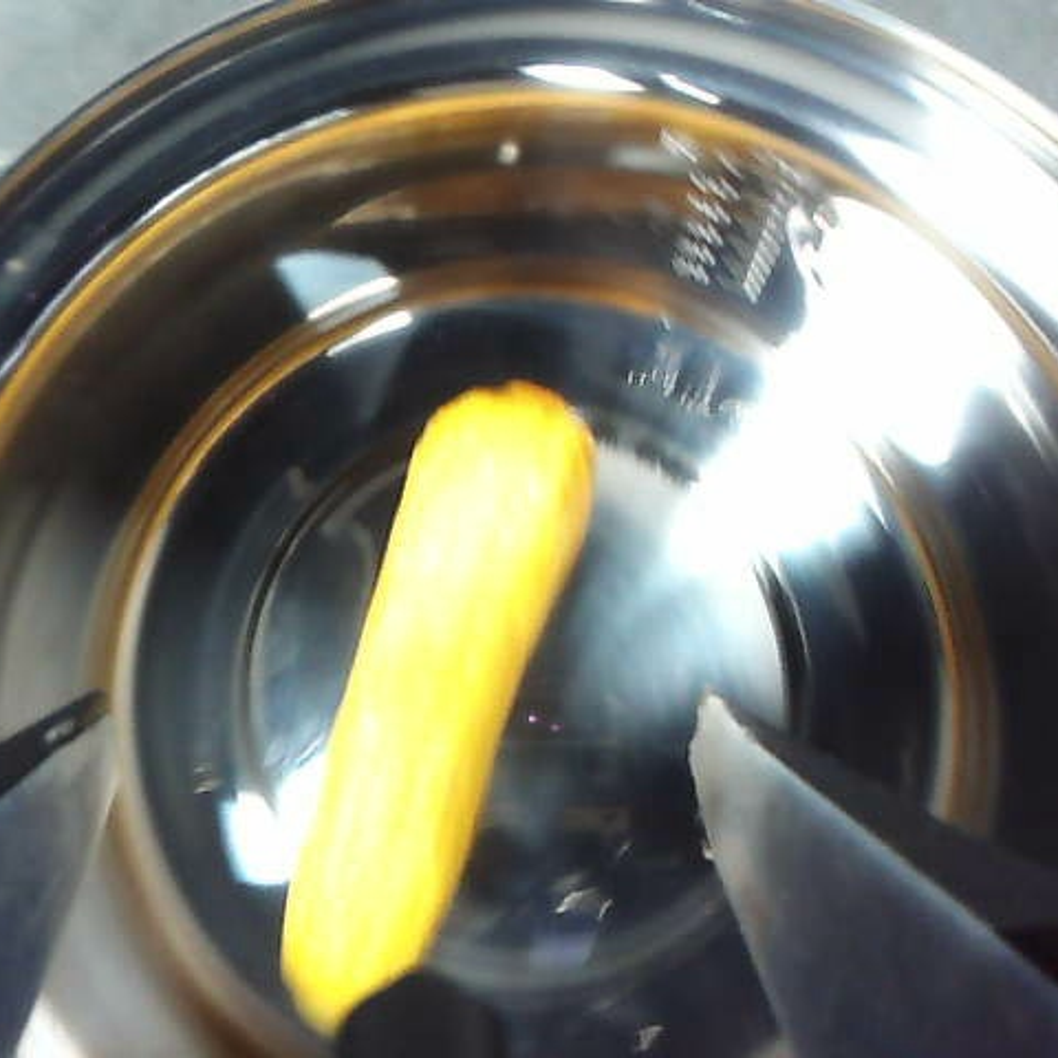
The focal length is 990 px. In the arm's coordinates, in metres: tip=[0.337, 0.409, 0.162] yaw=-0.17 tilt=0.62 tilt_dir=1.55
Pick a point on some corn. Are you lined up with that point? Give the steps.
Corn: at (444, 706)
Going straight down, the gripper lands at: (434, 734)
Error right in the picture ≈ 0.001 m
Error up in the picture ≈ 0.005 m
Picture right, in the arm's axes = (cos(yaw), sin(yaw)) = (cos(-0.17), sin(-0.17)) = (0.986, -0.169)
Picture up, in the arm's axes = (-sin(yaw), cos(yaw)) = (0.169, 0.986)
Move = error right · picture right + error up · picture up = 0.001 · (0.986, -0.169) + 0.005 · (0.169, 0.986) = (0.002, 0.005) m
New position = tip + move = (0.337, 0.409) + (0.002, 0.005) = (0.339, 0.414) m
Length of the move = √(0.002² + 0.005²) = 0.005 m
Lined up (within 0.02 m)? 0.005 < 0.02, so yes
